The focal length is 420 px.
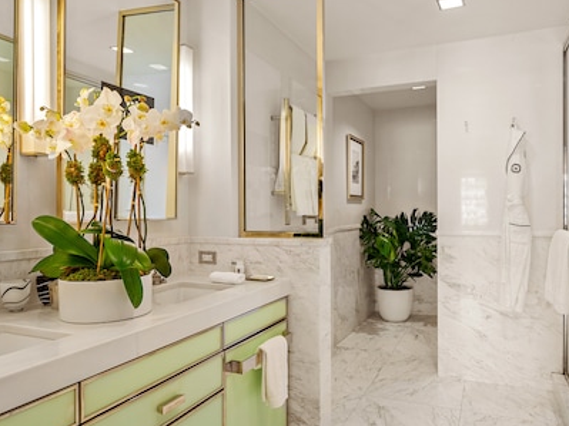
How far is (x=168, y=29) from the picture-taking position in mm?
2322

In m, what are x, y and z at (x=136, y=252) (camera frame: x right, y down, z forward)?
(-0.48, 0.14, 1.44)

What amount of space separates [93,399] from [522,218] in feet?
9.09

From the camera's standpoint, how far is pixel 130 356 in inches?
48.0

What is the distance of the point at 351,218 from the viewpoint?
4.38m

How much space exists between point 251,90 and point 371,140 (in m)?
2.97

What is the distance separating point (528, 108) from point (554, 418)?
2.07 metres

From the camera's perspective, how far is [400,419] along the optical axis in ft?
7.80

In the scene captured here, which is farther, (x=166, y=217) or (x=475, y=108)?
(x=475, y=108)

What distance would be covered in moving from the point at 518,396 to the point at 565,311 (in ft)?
3.11

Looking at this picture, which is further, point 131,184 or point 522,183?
point 522,183

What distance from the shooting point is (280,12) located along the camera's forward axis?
243 cm

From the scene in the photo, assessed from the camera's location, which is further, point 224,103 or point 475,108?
point 475,108

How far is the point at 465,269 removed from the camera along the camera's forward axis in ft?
10.1

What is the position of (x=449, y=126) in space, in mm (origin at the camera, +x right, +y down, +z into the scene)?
(1265, -656, 3147)

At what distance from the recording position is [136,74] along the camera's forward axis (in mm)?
2116

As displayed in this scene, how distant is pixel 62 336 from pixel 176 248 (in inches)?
43.5

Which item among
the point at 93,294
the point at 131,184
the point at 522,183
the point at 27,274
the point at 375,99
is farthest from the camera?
the point at 375,99

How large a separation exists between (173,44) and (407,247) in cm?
337

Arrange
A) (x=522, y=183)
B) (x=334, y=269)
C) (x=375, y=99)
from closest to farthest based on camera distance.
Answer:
(x=522, y=183) → (x=334, y=269) → (x=375, y=99)

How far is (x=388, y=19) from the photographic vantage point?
283 centimetres

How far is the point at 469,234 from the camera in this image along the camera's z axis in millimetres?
3063

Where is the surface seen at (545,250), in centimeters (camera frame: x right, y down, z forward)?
(186, 26, 281)
